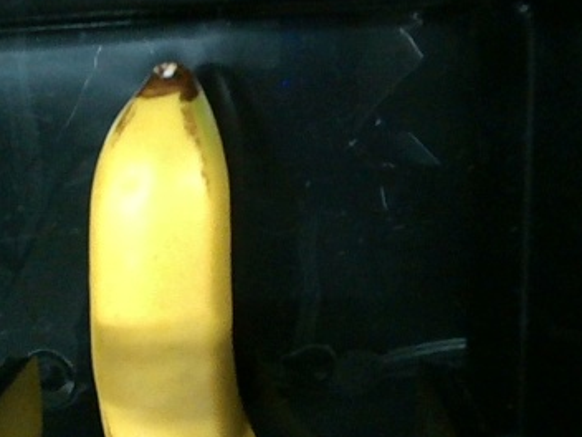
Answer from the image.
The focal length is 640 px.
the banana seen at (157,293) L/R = left
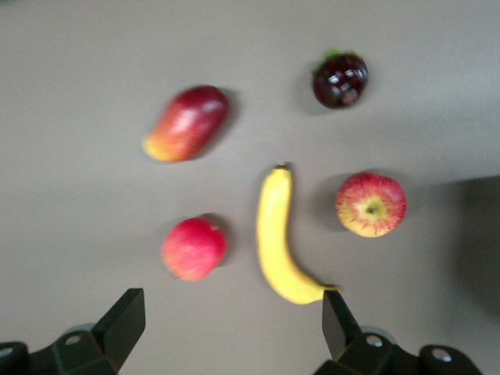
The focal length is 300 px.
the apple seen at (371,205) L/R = right
